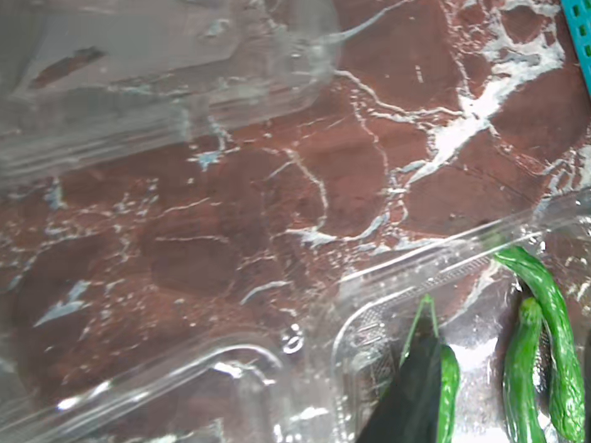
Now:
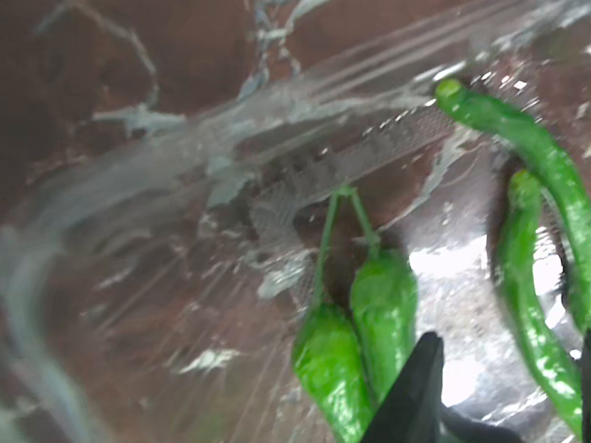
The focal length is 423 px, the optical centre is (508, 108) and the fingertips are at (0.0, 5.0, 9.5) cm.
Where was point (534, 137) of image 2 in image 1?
[541, 278]
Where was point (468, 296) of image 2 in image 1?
[481, 388]
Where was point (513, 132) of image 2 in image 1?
[529, 273]
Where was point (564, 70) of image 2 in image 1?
[560, 235]
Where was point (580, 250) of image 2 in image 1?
[562, 360]
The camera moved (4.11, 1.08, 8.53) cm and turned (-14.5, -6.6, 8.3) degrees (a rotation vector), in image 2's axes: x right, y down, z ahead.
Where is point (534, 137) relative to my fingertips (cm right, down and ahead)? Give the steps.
Match in image 1: (541, 278)
Lens distortion: small
Without the rotation = (541, 278) rotated by (14.5, 6.6, -8.3) degrees = (603, 156)
Disparity in x = 603 - 534 = 69 px
Pixels from centre = 603 - 508 = 95 px
Depth = (focal length · move right - pixels from centre · move ahead) / disparity = (423 · 4.11 - 95 · 8.53) / 69 = (1738.53 - 810.35) / 69 = 928.18 / 69 = 13.5 cm
Right of the camera = (x - centre x) · depth / focal length = (534 - 508) · 13.5 / 423 = 0.8 cm
Down from the camera = (y - centre y) · depth / focal length = (137 - 108) · 13.5 / 423 = 0.9 cm
From the fingertips = (right, down, depth) - fingertips = (0.8, 0.9, 13.5) - (0.0, 5.0, 9.5) = (0.8, -4.1, 4.0) cm
Is that point where the fingertips would close? no
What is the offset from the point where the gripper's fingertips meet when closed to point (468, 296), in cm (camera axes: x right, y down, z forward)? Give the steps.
Match in image 1: (481, 388)
Lens distortion: small
Without the rotation = (481, 388) rotated by (14.5, 6.6, -8.3) degrees = (559, 252)
Disparity in x = 559 - 468 = 91 px
Pixels from centre = 559 - 508 = 51 px
Depth = (focal length · move right - pixels from centre · move ahead) / disparity = (423 · 4.11 - 51 · 8.53) / 91 = (1738.53 - 435.03) / 91 = 1303.5 / 91 = 14.3 cm
Right of the camera ≈ -1.4 cm
Down from the camera ≈ 5.9 cm
From the fingertips = (right, down, depth) - fingertips = (-1.4, 5.9, 14.3) - (0.0, 5.0, 9.5) = (-1.4, 0.9, 4.8) cm
Is that point where the fingertips would close? no
